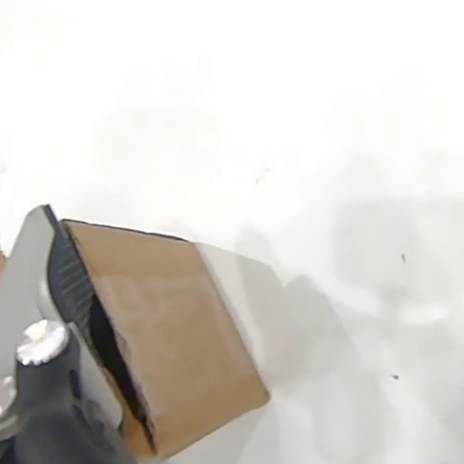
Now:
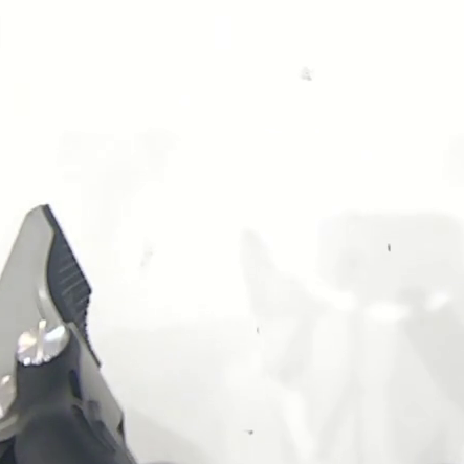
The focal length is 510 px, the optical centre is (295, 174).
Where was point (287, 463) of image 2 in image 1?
[445, 414]
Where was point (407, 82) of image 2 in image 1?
out of view
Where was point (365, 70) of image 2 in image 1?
out of view
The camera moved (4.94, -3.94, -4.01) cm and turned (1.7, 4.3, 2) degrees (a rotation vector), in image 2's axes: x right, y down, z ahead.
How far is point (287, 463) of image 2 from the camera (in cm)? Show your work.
Same point in image 1: (445, 414)
Lens distortion: too large to triangulate
Depth ≈ 23.0 cm
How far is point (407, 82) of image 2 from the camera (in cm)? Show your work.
Same point in image 1: out of view, so can't triangulate
Depth ≈ 26.3 cm
